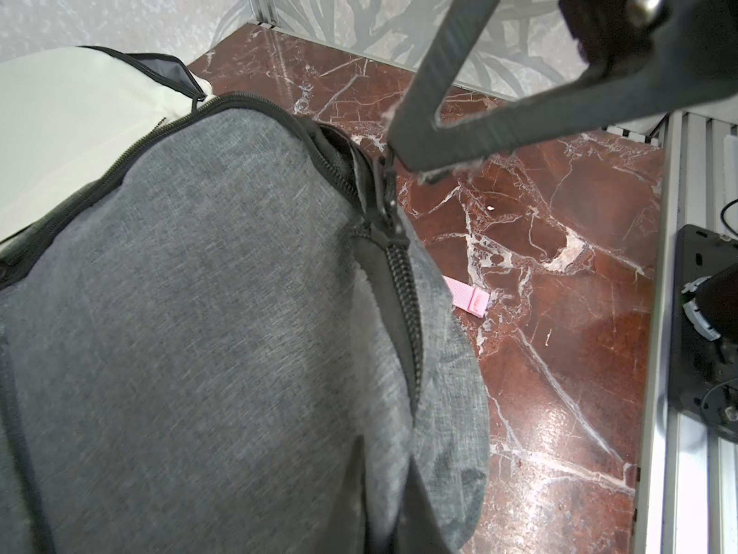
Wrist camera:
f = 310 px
**Find how much deeper point [507, 212] is than point [64, 308] in this image. I need it in m. Round it.**
0.20m

**So how far away from us is point [580, 334] in this picture? I need it in m. Round it.**
0.29m

**Is point [206, 89] in excess of 0.7m from the lens? Answer yes or no.**
No

